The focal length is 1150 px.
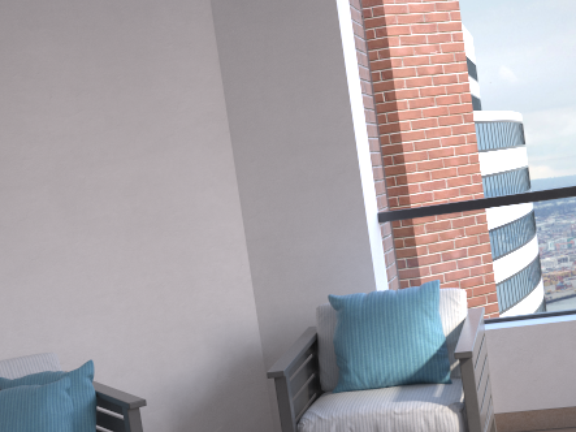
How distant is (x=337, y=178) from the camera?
5344 mm

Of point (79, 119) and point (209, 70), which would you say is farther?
point (209, 70)

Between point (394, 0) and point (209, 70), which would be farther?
point (394, 0)

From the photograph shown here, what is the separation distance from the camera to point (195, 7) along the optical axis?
5.39 meters

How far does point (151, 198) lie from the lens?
17.1 feet

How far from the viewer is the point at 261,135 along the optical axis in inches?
213

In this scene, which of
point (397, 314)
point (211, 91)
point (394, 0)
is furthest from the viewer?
point (394, 0)

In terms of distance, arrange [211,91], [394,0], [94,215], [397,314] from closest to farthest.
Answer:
[397,314] < [94,215] < [211,91] < [394,0]

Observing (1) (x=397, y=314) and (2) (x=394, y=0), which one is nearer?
(1) (x=397, y=314)

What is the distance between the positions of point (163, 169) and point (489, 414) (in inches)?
71.5

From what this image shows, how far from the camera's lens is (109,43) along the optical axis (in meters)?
5.15

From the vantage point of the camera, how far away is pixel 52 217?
16.3 ft

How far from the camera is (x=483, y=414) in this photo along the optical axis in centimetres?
444

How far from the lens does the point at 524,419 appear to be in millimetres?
5364

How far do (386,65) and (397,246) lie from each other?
2.58 metres

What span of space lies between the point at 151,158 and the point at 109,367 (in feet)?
3.15

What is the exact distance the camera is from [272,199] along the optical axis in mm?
5421

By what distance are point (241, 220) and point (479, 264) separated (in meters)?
1.17

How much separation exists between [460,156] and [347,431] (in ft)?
13.5

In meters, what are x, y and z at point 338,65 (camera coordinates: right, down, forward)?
(0.23, -0.68, 5.31)

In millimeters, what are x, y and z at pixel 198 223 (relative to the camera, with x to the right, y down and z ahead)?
(-415, 34, 5336)

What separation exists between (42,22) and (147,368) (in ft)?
5.19

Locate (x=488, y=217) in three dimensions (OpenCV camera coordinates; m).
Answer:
(0.96, 0.01, 5.54)
